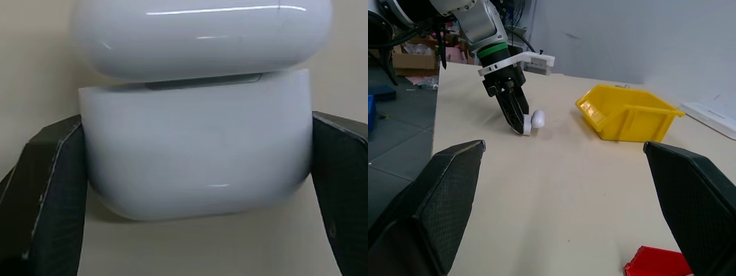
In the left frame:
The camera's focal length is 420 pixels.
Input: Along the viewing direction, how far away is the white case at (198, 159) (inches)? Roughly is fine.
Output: The camera is separated from the white case at (198, 159) by 3 inches.
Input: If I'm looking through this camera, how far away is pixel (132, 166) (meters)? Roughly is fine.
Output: The z-distance from the camera to pixel (132, 166) is 0.08 meters.
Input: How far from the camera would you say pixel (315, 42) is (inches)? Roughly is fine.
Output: The camera is separated from pixel (315, 42) by 3 inches.
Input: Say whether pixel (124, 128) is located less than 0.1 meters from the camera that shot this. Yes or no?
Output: Yes.
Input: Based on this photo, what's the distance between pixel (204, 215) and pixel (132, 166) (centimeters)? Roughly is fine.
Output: Pixel (204, 215) and pixel (132, 166) sit about 2 centimeters from each other.
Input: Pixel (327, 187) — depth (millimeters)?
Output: The range from the camera to pixel (327, 187) is 88 millimeters.
